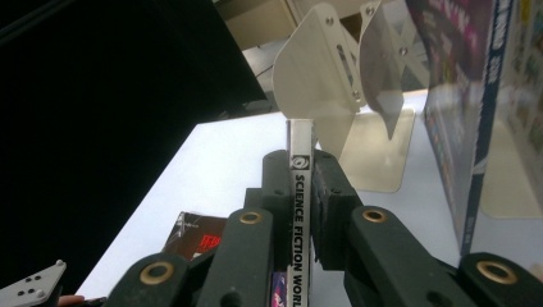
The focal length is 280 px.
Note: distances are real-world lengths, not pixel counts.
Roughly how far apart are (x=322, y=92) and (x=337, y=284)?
216 millimetres

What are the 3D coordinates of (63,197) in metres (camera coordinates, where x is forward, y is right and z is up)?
(1.091, -0.821, -0.173)

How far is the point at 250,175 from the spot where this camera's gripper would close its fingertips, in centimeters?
34.5

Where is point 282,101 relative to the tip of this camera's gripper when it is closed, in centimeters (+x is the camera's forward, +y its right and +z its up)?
(16.8, 0.2, 5.9)

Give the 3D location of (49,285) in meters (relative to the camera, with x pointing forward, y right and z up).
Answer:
(0.255, -0.205, -0.122)

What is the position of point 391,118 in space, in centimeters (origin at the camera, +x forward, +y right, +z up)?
(33.1, 14.3, 4.2)

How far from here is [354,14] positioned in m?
1.578

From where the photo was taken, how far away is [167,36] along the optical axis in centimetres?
147.1

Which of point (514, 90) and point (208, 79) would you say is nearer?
point (514, 90)

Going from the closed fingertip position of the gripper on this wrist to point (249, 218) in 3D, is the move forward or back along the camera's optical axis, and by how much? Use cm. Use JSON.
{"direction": "back", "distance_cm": 4.1}

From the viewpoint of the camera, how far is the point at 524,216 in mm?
237

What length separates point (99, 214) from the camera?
1.202 metres

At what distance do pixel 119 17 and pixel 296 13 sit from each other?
2.978 ft

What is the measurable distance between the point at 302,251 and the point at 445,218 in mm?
239

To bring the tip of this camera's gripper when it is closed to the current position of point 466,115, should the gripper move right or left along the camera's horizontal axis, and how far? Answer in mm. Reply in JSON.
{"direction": "right", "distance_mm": 106}

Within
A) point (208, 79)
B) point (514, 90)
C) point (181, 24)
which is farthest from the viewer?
point (208, 79)

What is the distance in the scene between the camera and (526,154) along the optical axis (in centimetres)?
25.0

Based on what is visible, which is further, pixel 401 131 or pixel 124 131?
pixel 124 131

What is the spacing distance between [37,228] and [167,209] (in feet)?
2.846

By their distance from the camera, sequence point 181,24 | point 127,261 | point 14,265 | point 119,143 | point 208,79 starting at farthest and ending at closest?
point 208,79
point 181,24
point 119,143
point 14,265
point 127,261

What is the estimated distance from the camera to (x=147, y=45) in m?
1.411

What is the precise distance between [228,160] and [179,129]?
117.9cm

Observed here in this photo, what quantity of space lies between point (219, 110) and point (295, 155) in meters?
1.786

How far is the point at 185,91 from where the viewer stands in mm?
1623

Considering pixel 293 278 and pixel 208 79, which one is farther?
pixel 208 79

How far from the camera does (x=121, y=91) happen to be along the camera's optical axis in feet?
4.287

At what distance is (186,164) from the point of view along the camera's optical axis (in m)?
0.579
